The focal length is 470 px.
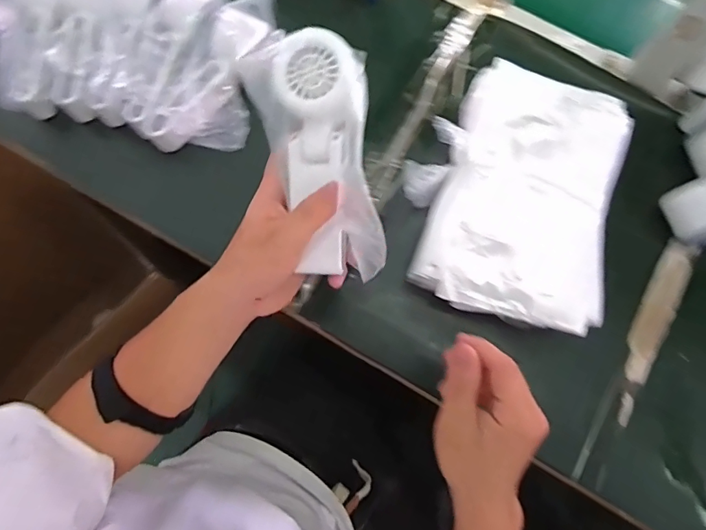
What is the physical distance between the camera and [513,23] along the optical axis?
552 millimetres

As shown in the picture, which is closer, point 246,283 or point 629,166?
point 246,283

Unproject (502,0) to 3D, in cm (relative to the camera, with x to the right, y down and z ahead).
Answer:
(17.7, -31.2, 55.3)

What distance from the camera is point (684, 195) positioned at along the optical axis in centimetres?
45.7

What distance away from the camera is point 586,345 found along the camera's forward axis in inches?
19.36

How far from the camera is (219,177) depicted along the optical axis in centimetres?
50.8

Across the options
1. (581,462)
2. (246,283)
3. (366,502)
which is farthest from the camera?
(366,502)

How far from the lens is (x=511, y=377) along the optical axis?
13.18 inches

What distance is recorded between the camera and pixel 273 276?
33.6 cm

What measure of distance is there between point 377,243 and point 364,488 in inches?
15.54

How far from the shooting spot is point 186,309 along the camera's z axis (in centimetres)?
36.3

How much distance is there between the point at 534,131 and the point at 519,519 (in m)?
0.336

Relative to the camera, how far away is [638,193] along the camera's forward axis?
1.706ft

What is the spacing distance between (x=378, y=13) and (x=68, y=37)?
0.334 meters

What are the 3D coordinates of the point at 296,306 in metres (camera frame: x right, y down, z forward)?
(-0.055, 0.041, 0.462)

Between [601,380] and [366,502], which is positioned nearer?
[601,380]

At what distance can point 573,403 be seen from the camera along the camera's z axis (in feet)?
1.538

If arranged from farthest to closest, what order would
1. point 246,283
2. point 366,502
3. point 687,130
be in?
point 366,502, point 687,130, point 246,283

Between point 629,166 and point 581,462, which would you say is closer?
point 581,462

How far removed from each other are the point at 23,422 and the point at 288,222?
244mm

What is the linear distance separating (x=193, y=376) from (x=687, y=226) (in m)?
0.486

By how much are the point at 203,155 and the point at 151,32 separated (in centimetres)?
12.7

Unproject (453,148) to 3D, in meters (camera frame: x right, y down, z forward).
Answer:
(0.096, -0.112, 0.447)
